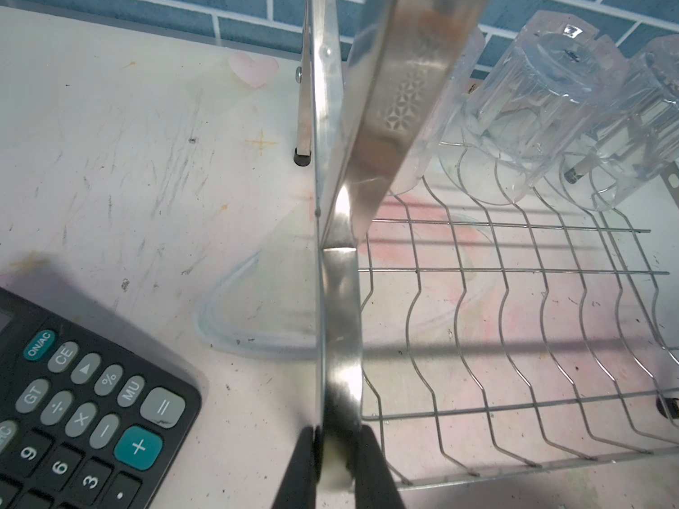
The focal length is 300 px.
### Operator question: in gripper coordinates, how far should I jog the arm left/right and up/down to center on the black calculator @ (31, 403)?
0.166 meters left, then 0.051 meters down.

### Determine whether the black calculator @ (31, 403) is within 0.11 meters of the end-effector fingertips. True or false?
False.

